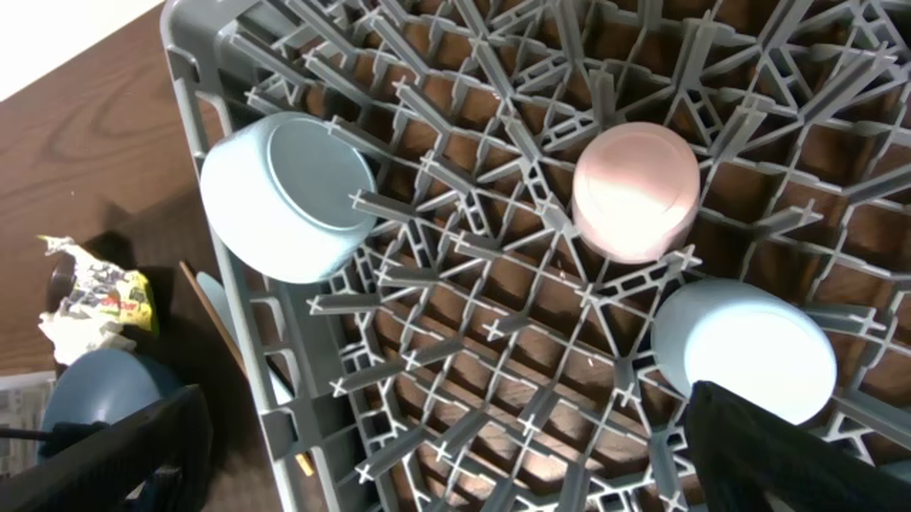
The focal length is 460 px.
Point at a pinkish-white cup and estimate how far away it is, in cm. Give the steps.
Position in the image: (636, 168)
Endpoints: (574, 192), (698, 192)
Size in pixels = 698 − 574 = 124 px
Real size ≈ 5.6 cm
Depth = focal length × real size ÷ size in pixels = 460 × 5.6 ÷ 124 = 20.8 cm
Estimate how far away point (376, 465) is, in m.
0.282
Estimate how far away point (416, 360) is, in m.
0.269
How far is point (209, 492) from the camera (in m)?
0.421
